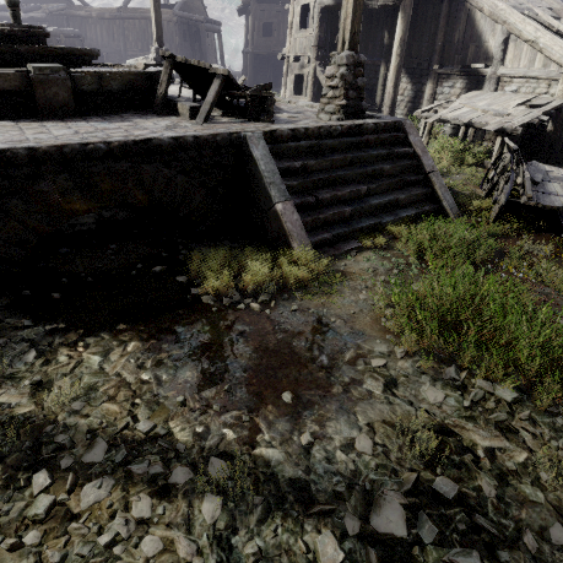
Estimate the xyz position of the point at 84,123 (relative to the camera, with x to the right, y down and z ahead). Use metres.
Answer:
(-3.25, -2.61, 6.28)

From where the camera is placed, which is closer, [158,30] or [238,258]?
[238,258]

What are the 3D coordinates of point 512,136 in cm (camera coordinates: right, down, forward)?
(645, -407, 1076)

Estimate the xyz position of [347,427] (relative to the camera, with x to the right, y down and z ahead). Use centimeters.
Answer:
(53, 117, 327)

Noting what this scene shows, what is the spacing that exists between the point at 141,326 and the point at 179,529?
2.17m

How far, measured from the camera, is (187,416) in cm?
328

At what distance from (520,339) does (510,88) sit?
1267 cm

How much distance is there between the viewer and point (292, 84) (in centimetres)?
1850

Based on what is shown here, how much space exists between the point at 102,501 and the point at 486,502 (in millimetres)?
2571

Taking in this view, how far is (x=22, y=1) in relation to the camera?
31158mm

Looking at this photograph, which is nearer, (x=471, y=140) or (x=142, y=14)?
(x=471, y=140)

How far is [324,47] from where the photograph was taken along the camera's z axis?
16680 mm

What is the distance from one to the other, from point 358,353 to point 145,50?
116 ft

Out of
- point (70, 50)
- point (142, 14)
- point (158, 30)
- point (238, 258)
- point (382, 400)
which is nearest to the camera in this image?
point (382, 400)

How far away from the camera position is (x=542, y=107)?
37.1 ft

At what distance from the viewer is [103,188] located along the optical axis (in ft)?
16.0

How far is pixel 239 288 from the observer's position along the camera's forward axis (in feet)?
15.8

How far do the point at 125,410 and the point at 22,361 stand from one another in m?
1.25

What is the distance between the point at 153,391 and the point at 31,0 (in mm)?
43498

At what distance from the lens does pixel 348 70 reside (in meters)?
7.27

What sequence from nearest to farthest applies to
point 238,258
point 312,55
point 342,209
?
1. point 238,258
2. point 342,209
3. point 312,55

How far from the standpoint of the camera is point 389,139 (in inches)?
294

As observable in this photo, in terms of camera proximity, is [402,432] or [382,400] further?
[382,400]
